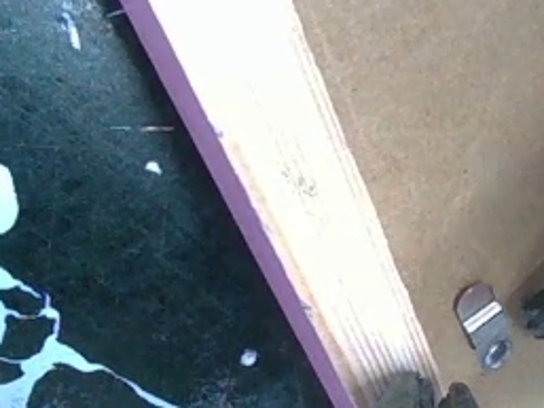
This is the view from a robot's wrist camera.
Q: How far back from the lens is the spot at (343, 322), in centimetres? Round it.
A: Around 13 cm
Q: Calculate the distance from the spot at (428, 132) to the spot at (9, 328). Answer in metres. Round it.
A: Around 0.07 m
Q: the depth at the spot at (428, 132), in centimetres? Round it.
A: Around 14 cm
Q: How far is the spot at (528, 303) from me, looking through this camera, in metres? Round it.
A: Around 0.16 m
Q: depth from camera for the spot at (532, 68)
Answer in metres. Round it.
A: Around 0.14 m
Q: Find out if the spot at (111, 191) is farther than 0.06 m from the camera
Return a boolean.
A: True
